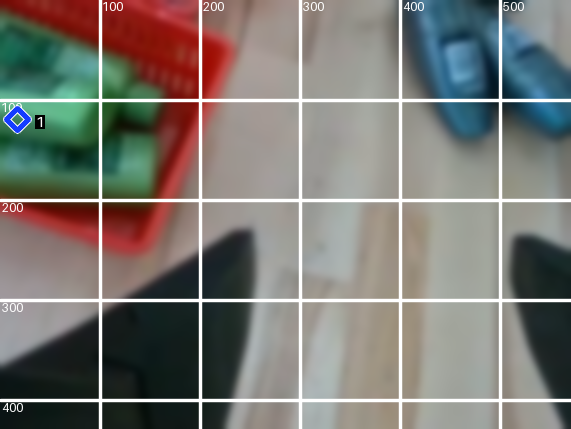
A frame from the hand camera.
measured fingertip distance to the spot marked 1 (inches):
8
